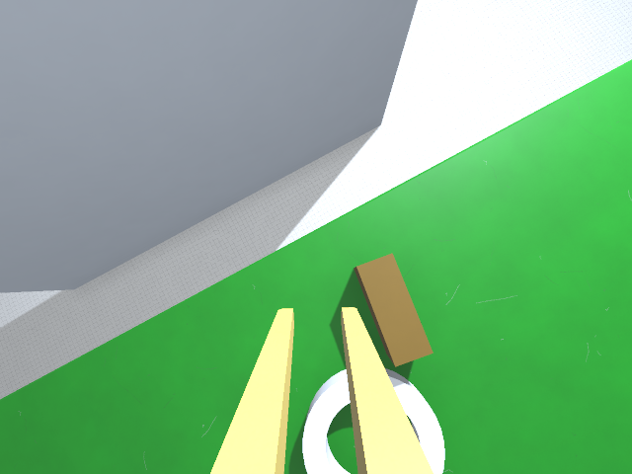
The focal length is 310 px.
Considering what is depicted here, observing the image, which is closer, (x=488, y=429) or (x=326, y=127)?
(x=488, y=429)

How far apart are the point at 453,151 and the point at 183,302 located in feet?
3.204

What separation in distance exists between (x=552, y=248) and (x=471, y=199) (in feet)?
0.274

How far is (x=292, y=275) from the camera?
0.293 meters

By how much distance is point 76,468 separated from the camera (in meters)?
0.283

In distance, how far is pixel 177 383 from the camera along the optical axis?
0.941 feet

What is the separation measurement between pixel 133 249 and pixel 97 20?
2.482 feet

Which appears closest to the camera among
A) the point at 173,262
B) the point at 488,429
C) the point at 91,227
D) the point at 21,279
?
the point at 488,429

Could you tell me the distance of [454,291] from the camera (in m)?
0.281

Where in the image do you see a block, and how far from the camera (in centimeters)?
(393, 310), 24.3 centimeters

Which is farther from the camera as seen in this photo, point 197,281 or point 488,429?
point 197,281

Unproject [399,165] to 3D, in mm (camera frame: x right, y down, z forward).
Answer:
(275, -236, 1009)

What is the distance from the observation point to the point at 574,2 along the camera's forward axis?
104.4 centimetres

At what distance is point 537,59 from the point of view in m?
1.026

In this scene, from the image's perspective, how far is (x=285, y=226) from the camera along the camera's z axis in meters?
1.006

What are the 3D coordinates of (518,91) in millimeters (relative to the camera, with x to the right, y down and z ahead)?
(674, -484, 1016)

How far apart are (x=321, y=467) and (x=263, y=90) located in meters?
0.585

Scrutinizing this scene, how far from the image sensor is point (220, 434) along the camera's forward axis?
0.278 metres
